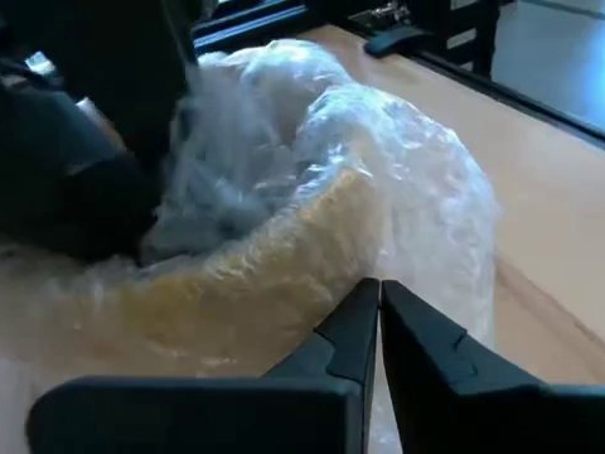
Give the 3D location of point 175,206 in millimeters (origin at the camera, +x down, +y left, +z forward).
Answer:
(-4, 27, 92)

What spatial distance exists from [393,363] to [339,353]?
2.3 cm

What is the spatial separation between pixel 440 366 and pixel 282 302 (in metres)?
0.042

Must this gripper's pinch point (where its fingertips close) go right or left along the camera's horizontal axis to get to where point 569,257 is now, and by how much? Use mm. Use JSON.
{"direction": "right", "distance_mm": 126}

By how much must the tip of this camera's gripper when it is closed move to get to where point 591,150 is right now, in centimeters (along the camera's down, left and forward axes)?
(-7.5, -18.5, 16.2)

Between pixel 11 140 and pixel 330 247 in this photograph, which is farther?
pixel 330 247

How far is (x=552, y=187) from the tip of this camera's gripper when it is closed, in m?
0.208

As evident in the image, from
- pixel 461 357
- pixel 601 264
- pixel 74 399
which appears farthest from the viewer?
pixel 601 264

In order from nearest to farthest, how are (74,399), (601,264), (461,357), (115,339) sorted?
(74,399), (461,357), (115,339), (601,264)

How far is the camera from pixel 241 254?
3.53 inches

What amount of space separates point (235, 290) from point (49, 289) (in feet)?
0.131

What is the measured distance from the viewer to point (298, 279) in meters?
0.094

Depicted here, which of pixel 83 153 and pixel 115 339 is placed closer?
pixel 83 153

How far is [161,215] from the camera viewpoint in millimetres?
92

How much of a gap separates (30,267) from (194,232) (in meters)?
0.037

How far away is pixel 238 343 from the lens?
0.314ft

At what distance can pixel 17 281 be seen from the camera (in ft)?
0.310

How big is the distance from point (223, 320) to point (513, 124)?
0.303 meters

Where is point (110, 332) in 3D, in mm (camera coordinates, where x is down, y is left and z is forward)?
(23, 42, 92)

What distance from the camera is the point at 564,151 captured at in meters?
0.275

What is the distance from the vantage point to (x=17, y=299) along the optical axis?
0.307 feet

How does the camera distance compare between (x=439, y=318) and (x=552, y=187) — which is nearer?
(x=439, y=318)

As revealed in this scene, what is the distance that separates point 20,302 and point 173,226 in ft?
0.119

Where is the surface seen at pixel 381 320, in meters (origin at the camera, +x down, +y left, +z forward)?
(0.022, -0.018, 0.093)

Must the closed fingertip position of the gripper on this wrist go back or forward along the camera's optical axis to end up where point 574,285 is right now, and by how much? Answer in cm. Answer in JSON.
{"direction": "forward", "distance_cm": 9.1}

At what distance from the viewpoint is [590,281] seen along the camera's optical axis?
0.197 m

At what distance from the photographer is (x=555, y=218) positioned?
9.15 inches
